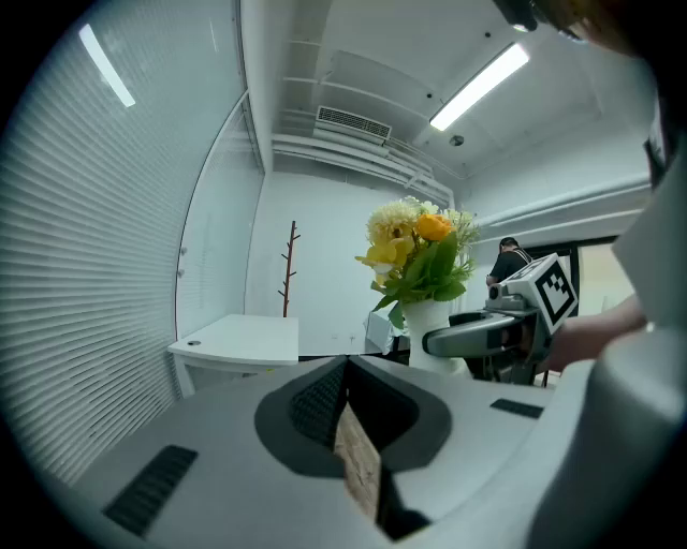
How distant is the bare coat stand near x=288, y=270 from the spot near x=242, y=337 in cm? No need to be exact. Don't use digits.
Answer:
ninety-seven centimetres
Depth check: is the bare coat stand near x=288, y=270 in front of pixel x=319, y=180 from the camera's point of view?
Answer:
yes
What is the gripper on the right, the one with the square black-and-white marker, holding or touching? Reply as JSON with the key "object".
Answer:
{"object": "white vase of flowers"}
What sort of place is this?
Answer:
A white, office-like room
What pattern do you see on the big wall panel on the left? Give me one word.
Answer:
Striped
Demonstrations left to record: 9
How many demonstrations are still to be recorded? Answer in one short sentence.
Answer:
There are 9 demonstrations left to record.
